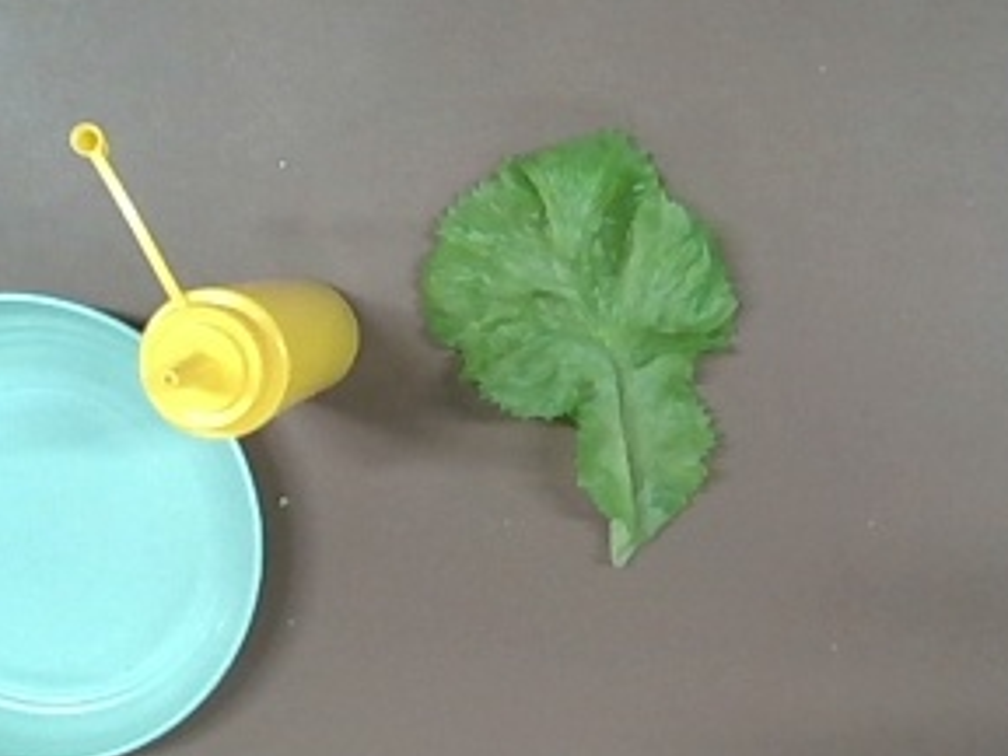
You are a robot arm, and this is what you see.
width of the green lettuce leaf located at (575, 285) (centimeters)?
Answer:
14.2
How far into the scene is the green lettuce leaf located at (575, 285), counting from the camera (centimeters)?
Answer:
54.2
